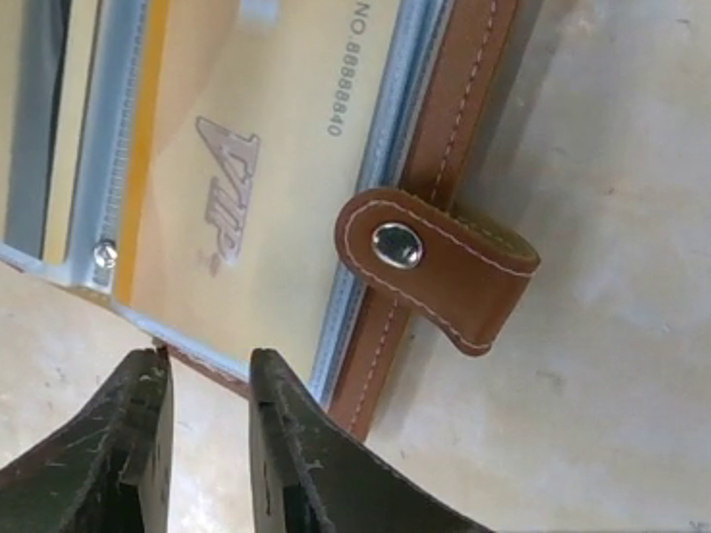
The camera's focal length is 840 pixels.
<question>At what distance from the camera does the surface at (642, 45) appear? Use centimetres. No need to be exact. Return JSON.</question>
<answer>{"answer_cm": 15}</answer>
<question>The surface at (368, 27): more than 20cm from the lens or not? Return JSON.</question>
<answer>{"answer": false}</answer>
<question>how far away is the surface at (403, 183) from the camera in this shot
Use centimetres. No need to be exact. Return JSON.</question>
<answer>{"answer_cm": 16}</answer>
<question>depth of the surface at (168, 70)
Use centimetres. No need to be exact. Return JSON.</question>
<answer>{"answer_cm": 17}</answer>
